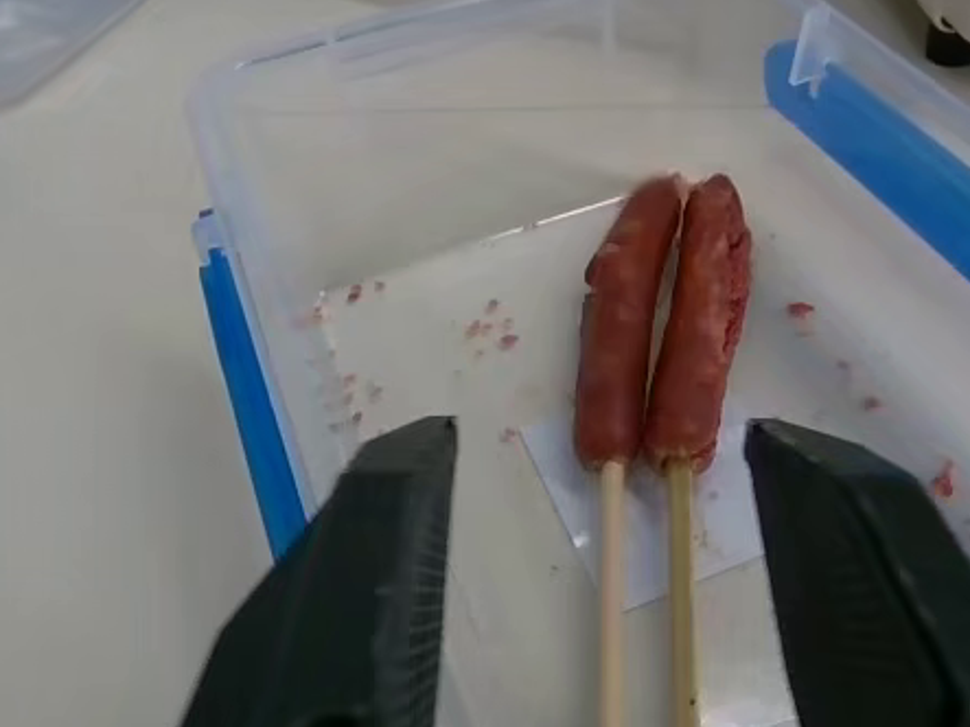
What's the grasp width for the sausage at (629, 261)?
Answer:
approx. 0.017m
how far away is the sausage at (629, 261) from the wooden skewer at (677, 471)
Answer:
approx. 0.059m
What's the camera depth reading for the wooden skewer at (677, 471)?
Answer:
approx. 0.185m
